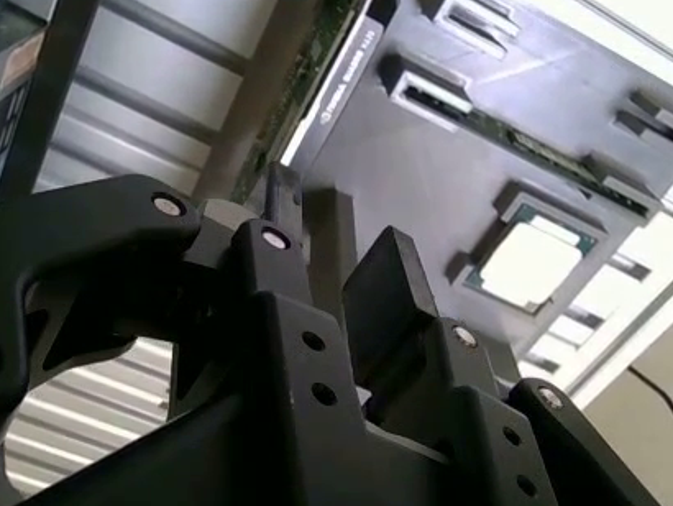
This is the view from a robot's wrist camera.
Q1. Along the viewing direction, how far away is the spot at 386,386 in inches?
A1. 4.9

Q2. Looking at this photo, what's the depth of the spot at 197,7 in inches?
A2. 11.3

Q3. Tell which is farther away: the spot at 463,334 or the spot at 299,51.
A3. spot at 299,51

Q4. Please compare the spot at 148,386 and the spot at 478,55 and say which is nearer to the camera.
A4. spot at 478,55

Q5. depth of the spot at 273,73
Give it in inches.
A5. 11.6

